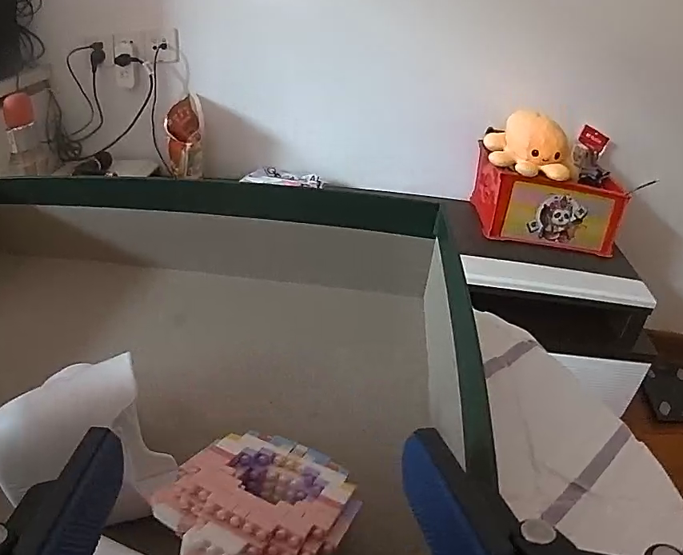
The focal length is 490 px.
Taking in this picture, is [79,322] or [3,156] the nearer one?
[79,322]

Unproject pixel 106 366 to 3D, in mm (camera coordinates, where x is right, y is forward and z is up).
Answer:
(-65, 126, -25)

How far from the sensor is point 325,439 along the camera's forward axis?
7.04 inches

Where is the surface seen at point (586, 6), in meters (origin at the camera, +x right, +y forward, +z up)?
(0.601, 0.932, 0.633)

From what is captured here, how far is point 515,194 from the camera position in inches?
38.29

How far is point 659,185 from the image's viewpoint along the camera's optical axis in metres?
1.13

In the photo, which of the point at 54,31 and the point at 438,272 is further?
the point at 54,31

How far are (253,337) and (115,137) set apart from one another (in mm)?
1126

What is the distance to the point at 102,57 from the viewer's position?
40.71 inches

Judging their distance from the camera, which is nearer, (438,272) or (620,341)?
(438,272)

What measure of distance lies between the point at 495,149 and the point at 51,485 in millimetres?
1048

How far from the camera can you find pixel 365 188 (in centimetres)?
120.9

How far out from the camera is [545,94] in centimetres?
105.4

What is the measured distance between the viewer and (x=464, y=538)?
0.250 feet

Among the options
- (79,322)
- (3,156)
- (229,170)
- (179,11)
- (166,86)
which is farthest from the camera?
(229,170)

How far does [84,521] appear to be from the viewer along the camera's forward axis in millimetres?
75

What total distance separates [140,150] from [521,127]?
0.91m

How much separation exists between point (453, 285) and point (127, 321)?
0.503 feet

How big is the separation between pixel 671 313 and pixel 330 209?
1.54m

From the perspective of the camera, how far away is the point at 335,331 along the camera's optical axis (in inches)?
9.21

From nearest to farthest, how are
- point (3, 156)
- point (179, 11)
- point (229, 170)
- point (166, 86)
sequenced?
1. point (3, 156)
2. point (179, 11)
3. point (166, 86)
4. point (229, 170)

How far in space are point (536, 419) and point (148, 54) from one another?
3.841 feet

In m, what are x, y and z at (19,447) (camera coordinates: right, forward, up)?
(-0.086, 0.107, -0.046)
